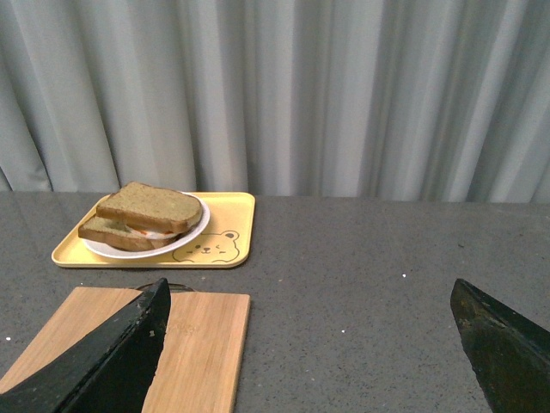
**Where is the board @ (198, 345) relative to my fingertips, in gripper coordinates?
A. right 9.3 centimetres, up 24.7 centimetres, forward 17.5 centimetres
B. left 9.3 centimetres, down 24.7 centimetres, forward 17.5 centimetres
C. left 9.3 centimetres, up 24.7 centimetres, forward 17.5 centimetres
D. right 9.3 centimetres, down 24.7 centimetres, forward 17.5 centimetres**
B

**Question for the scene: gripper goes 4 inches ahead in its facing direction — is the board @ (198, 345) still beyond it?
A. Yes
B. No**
A

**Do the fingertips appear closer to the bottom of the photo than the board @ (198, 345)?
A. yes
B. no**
B

